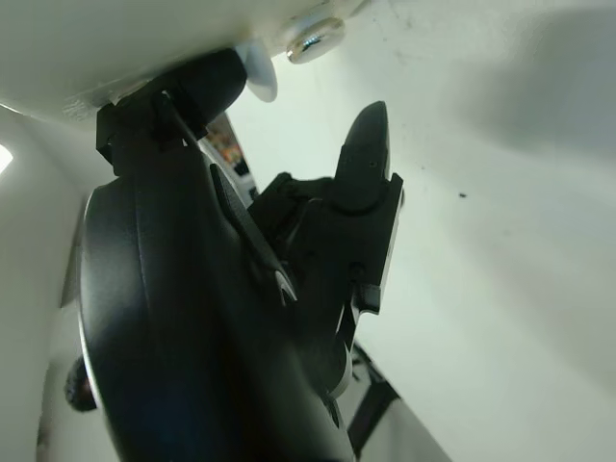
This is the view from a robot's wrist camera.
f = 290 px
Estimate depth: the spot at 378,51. 18.0 cm from the camera.
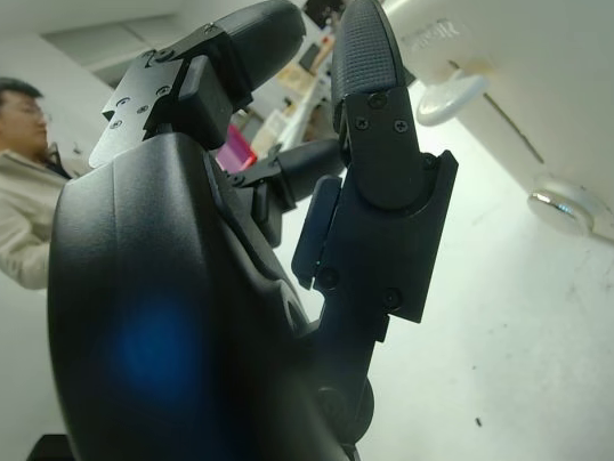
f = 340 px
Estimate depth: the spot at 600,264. 21.9 cm from the camera.
